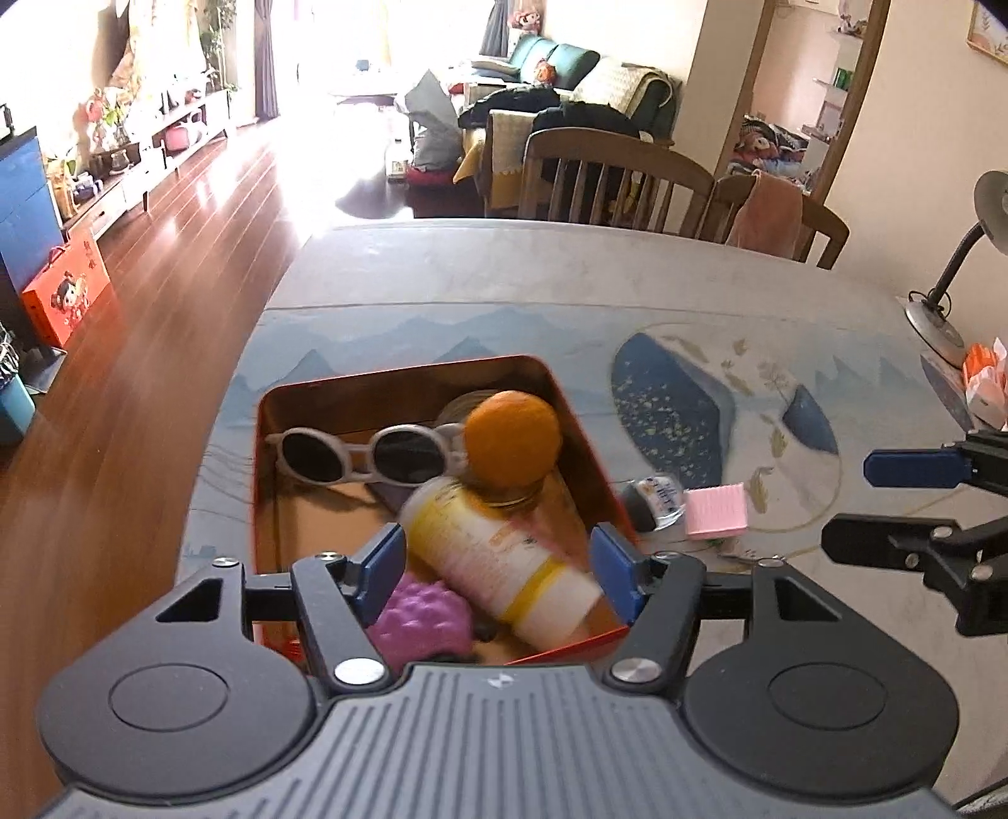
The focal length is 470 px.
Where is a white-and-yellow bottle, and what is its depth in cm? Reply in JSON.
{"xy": [498, 555], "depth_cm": 22.0}
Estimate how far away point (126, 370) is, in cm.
129.3
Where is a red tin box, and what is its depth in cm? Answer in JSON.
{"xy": [542, 372], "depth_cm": 29.9}
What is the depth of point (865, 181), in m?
0.865
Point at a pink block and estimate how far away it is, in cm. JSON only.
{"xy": [717, 511], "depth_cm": 29.1}
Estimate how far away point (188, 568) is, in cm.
23.5
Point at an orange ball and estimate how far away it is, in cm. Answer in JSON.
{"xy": [512, 441], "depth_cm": 24.3}
